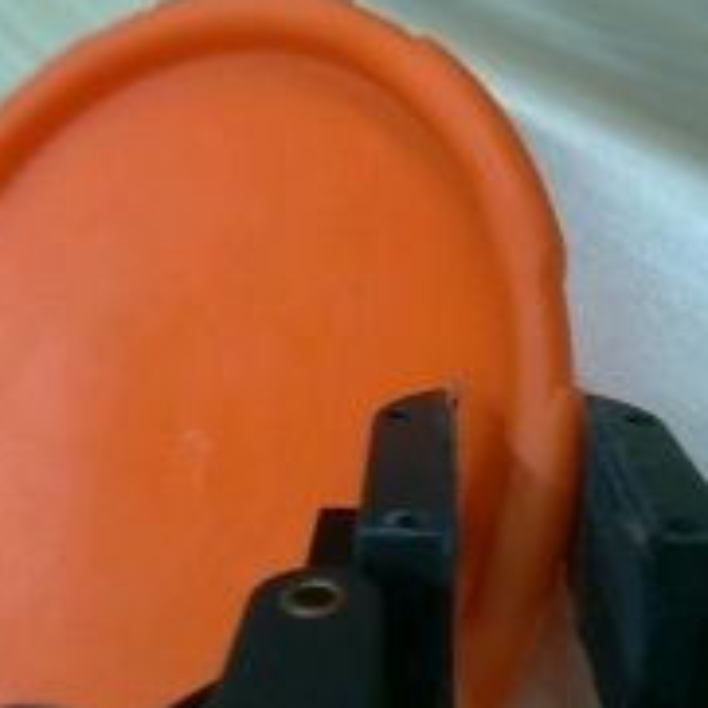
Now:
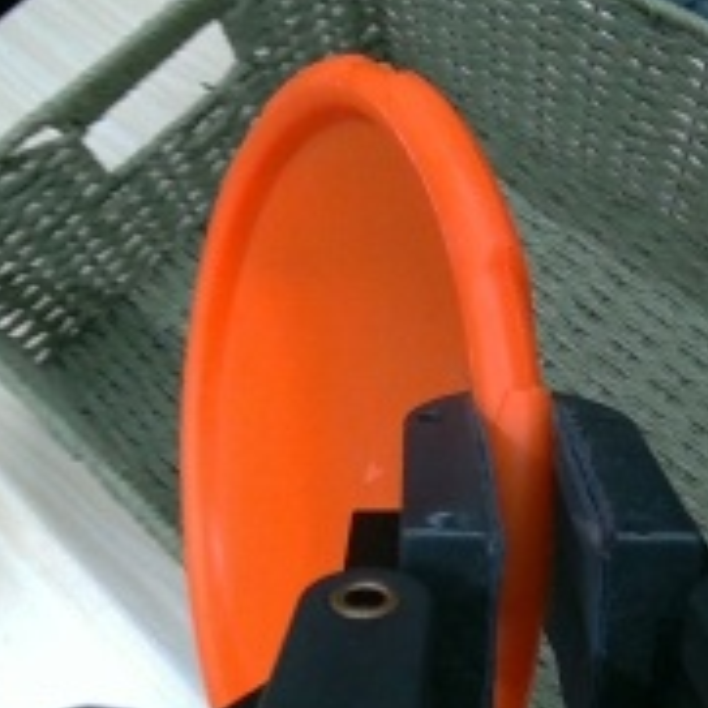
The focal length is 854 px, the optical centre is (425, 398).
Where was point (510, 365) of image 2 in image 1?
moved
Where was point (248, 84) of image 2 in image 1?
out of view
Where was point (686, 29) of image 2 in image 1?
out of view
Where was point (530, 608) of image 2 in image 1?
on the gripper
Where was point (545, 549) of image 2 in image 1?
on the gripper
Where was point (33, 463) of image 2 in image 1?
out of view
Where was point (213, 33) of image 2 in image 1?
out of view
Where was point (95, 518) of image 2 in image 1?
out of view
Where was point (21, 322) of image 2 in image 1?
out of view
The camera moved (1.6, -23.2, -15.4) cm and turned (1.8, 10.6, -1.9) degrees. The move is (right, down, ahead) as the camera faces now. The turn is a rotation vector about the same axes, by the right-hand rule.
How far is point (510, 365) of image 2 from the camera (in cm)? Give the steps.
Same point in image 1: it moved, so can't triangulate
Depth by eye ≈ 9.5 cm
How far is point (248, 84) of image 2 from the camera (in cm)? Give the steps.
Same point in image 1: out of view, so can't triangulate
Depth by eye ≈ 40.1 cm
